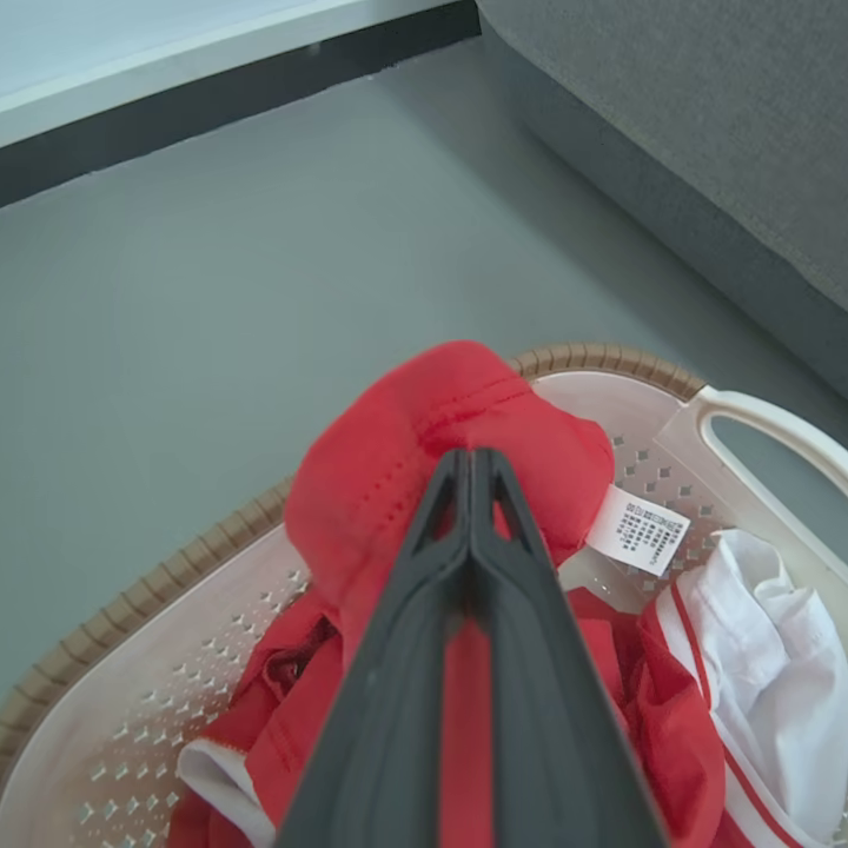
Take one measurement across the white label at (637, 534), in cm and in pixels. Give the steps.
Physical span: about 2.4 cm
Edge pixels: (624, 564), (651, 502)
Span in pixels = sqrt((651 - 624)^2 + (564 - 502)^2) = 68 px
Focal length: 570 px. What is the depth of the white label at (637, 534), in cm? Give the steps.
Distance = focal length * physical span / span in pixels = 570 * 2.4 / 68 = 20.1 cm
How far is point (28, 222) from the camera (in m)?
0.379
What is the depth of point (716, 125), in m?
0.307
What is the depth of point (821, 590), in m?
0.223
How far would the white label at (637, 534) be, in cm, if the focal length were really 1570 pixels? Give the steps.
Distance = focal length * physical span / span in pixels = 1570 * 2.4 / 68 = 55.4 cm
